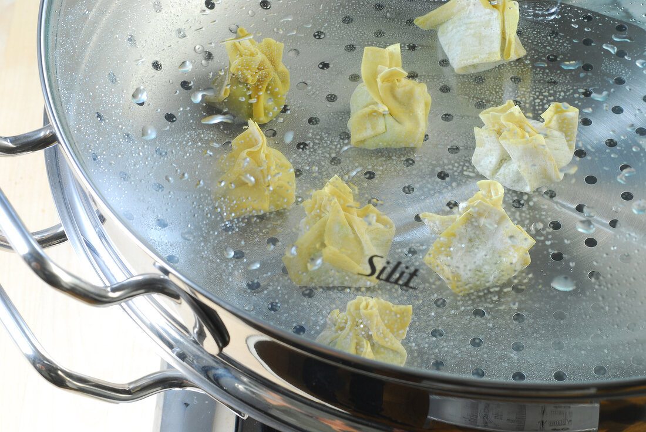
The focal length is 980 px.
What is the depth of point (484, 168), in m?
0.472
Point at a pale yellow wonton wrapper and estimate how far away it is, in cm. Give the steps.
Position in the image: (477, 242)
Edge pixels: (445, 281), (503, 189)
Span in pixels = √((503 − 445)² + (281 − 189)²) = 109 px
Physical span ≈ 5.0 cm
Depth = focal length × physical span ÷ span in pixels = 980 × 5.0 ÷ 109 = 45.0 cm
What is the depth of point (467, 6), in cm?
50.3
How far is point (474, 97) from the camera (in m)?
0.497
